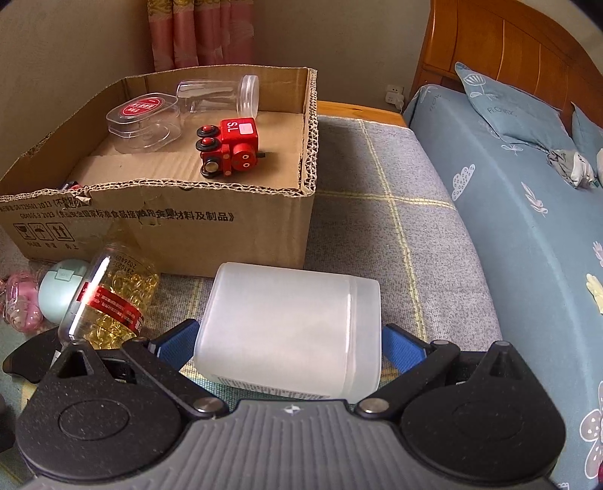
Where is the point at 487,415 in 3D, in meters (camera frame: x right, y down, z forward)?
(0.044, 0.035, 0.044)

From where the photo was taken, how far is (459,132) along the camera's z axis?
2.220 ft

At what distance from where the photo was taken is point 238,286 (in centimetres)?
12.9

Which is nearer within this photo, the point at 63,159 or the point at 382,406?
the point at 382,406

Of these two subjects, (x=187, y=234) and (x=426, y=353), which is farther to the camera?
(x=187, y=234)

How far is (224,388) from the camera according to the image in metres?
0.126

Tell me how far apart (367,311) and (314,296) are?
0.081 ft

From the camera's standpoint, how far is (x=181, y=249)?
0.494ft

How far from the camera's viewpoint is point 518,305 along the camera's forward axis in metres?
0.433

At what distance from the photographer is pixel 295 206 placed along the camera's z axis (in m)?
0.123

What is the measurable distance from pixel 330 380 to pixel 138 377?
0.233 ft

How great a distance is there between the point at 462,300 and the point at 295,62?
1277 mm

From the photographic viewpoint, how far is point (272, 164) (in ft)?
0.775

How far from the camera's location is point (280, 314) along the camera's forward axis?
0.394 feet

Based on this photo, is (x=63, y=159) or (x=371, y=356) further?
(x=63, y=159)

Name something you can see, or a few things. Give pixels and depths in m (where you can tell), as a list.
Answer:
- clear jar [218, 94]
- frosted white plastic jar [290, 327]: 0.117 m
- cardboard box [169, 222]: 0.133 m
- blue bed [528, 225]: 0.426 m
- red toy train [229, 150]: 0.199 m
- clear round case [143, 120]

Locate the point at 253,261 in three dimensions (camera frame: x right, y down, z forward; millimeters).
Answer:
(-21, 1, 155)

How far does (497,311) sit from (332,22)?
1.231 metres
